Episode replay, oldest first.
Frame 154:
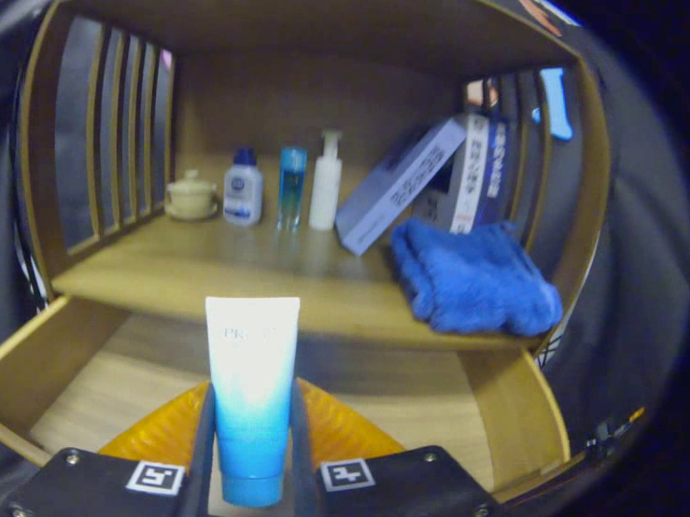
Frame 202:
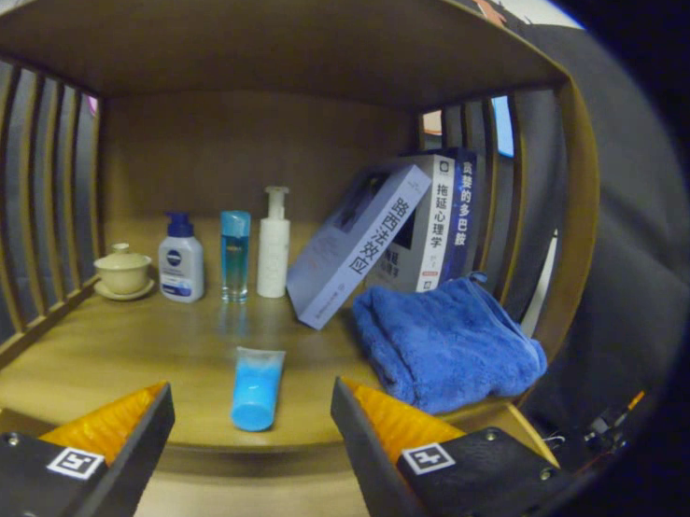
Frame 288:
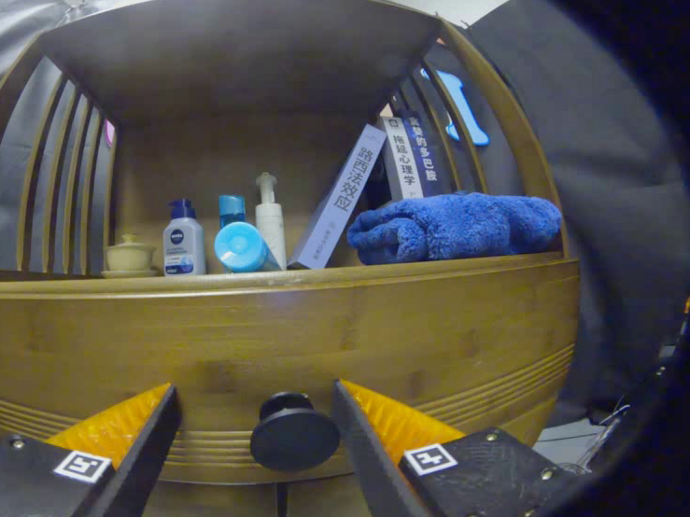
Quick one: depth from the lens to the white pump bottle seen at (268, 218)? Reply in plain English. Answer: I'd estimate 49.6 cm.
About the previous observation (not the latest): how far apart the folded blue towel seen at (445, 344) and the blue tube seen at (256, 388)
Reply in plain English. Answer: Around 16.4 cm.
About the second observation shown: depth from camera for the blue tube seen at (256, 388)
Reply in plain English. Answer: About 18.4 cm.
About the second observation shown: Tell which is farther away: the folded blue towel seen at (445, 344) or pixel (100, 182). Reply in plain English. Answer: The farther one is pixel (100, 182).
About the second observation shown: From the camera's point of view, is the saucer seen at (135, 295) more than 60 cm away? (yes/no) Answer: No
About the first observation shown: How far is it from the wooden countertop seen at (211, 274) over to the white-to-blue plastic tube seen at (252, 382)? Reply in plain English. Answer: About 19.5 cm apart.
